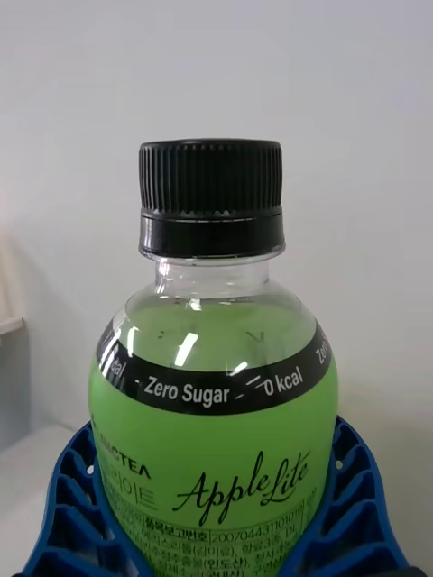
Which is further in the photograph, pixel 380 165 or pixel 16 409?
pixel 16 409

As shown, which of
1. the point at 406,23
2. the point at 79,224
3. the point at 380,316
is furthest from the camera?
the point at 79,224

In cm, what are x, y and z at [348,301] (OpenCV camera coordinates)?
(12.6, 1.2, 33.4)

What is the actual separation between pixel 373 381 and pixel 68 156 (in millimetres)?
510

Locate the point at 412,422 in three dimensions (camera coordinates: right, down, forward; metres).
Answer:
(0.187, 0.126, 0.332)

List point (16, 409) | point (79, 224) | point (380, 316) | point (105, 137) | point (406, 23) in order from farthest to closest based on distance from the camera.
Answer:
point (16, 409) > point (79, 224) > point (105, 137) > point (380, 316) > point (406, 23)

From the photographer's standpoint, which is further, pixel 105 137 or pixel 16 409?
pixel 16 409

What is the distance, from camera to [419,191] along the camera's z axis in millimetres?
278

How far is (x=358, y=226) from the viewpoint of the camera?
1.020 ft

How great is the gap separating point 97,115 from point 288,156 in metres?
0.288

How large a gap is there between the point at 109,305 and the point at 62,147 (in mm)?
252

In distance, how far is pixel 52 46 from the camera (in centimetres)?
48.3

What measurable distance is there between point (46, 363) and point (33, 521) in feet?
1.009

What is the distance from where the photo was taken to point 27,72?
20.66 inches

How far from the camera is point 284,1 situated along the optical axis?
0.302 metres

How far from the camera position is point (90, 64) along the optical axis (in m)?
0.454

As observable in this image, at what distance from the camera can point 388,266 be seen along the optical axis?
305mm

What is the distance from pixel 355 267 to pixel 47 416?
0.831 meters

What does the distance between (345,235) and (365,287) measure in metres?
0.050

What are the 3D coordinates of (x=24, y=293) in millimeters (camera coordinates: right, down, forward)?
(-397, 9, 733)

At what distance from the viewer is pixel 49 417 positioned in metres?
0.854

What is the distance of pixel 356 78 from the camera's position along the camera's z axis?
28.4 centimetres

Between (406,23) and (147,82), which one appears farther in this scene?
(147,82)
